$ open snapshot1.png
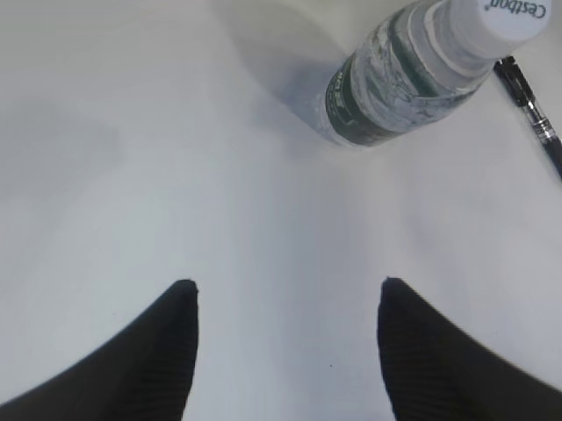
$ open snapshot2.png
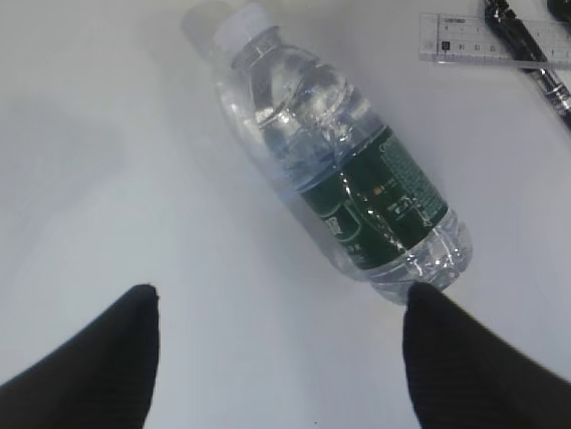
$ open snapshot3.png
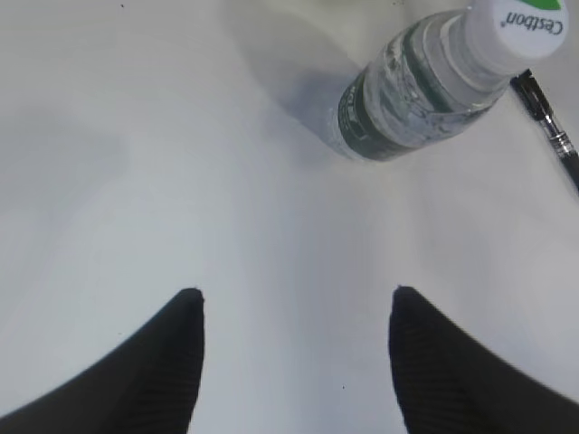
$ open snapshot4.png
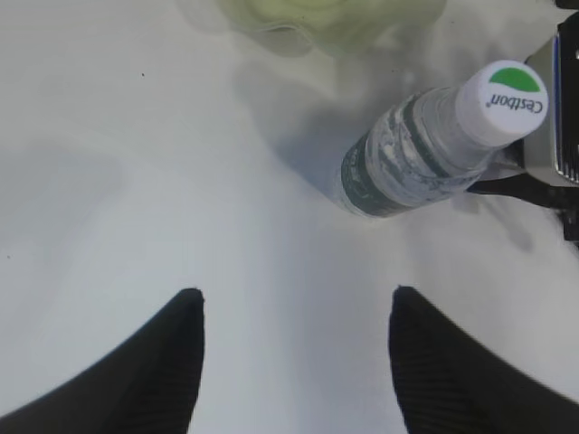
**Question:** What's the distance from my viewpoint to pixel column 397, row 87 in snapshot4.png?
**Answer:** roughly 366 millimetres

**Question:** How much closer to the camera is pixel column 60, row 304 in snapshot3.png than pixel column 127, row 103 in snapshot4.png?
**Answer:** 49 millimetres

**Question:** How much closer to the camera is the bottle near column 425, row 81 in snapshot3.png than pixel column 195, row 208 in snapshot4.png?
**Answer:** 133 millimetres

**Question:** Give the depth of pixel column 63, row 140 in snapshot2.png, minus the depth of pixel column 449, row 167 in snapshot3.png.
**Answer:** -57 millimetres

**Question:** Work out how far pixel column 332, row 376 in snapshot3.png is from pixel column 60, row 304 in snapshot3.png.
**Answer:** roughly 184 millimetres

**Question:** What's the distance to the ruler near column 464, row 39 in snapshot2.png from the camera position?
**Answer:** roughly 303 millimetres

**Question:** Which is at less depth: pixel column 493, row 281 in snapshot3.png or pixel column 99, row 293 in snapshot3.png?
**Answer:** pixel column 99, row 293 in snapshot3.png

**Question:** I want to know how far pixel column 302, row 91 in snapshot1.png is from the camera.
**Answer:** roughly 312 millimetres

